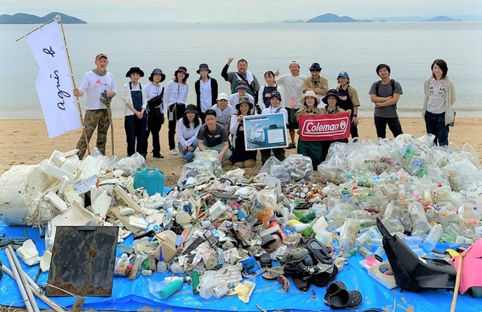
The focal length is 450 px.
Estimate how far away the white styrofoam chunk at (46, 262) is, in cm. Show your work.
Edge pixels: (47, 249), (44, 272)
Real size ≈ 25.1 cm
Size in the image = √((47 − 44)² + (272 − 249)²) = 23 px
Depth = focal length × real size / size in the image = 450 × 25.1 / 23 = 491.1 cm
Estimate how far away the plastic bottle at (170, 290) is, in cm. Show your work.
Edge pixels: (159, 297), (182, 281)
Real size ≈ 26.9 cm
Size in the image = √((182 − 159)² + (297 − 281)²) = 28 px
Depth = focal length × real size / size in the image = 450 × 26.9 / 28 = 432.3 cm
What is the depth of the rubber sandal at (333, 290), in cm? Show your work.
Edge pixels: (324, 302), (345, 285)
Real size ≈ 26.2 cm
Size in the image = √((345 − 324)² + (302 − 285)²) = 27 px
Depth = focal length × real size / size in the image = 450 × 26.2 / 27 = 436.7 cm
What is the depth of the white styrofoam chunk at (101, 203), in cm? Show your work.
Edge pixels: (105, 191), (94, 214)
Real size ≈ 34.5 cm
Size in the image = √((105 − 94)² + (214 − 191)²) = 25 px
Depth = focal length × real size / size in the image = 450 × 34.5 / 25 = 621.0 cm
